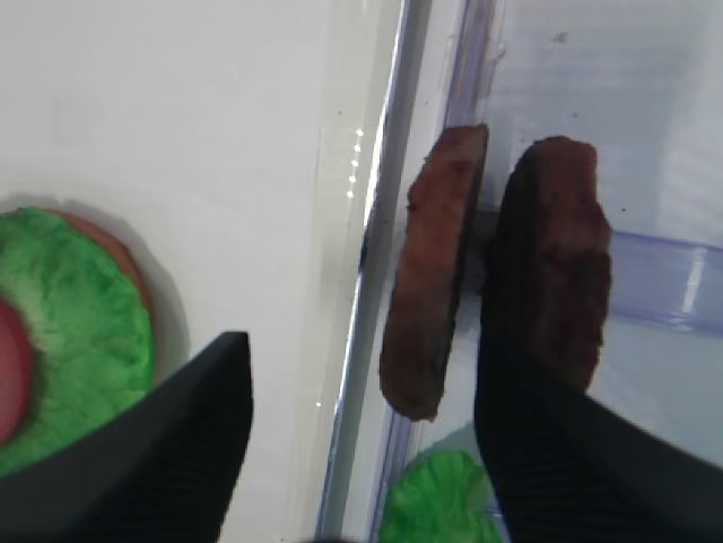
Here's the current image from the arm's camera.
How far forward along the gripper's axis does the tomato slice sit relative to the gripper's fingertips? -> 0.079 meters.
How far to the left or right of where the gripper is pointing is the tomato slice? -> Left 0.132 meters.
